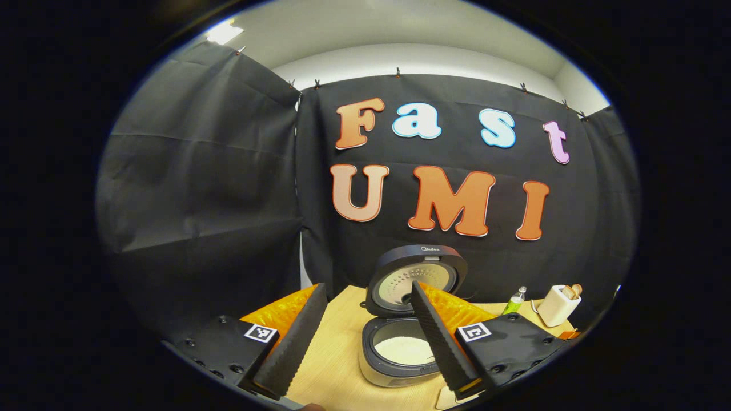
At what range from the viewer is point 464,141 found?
0.683 metres

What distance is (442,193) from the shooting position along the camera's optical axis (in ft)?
2.385

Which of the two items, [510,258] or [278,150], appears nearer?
[510,258]

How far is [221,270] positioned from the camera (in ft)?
1.758

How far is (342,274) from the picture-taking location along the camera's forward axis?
1070 mm

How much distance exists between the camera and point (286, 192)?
96.2 cm

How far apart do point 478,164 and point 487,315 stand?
0.783 meters

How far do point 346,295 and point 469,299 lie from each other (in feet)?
1.993

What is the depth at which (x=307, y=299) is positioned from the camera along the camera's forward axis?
0.367ft

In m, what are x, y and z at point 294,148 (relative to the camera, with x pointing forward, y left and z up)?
(1.013, 0.442, 0.428)

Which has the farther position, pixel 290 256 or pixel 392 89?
pixel 290 256

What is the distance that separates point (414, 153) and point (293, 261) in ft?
3.177

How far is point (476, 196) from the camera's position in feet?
2.211

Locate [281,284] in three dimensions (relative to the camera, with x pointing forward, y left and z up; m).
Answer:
(0.914, 0.497, -0.508)

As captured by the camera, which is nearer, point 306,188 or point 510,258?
point 510,258

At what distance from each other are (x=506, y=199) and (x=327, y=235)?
39.00 inches

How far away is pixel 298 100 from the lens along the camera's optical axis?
996 mm

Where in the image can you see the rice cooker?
[382, 374]
